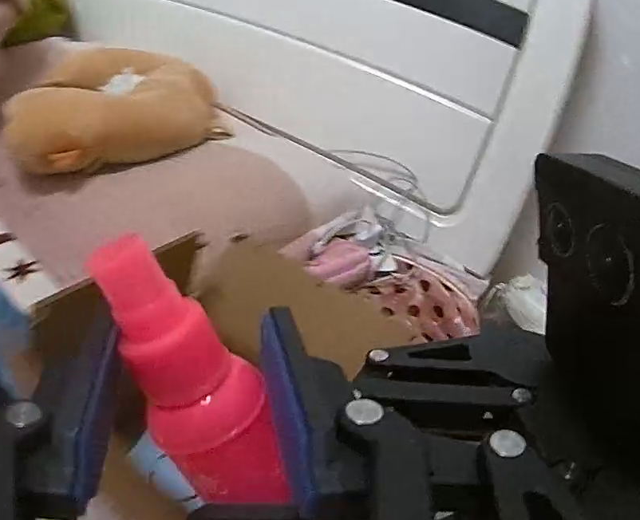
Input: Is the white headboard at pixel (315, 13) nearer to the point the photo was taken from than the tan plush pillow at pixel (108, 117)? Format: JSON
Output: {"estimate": false}
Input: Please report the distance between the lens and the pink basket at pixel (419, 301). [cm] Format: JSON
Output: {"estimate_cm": 62.8}
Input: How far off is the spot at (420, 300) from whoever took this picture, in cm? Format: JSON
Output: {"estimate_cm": 63.1}
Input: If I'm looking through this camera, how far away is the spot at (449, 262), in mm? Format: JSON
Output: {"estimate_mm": 720}
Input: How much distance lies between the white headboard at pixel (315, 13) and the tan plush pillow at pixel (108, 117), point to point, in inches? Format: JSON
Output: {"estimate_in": 15.2}
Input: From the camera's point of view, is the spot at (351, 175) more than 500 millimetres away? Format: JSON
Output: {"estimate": true}
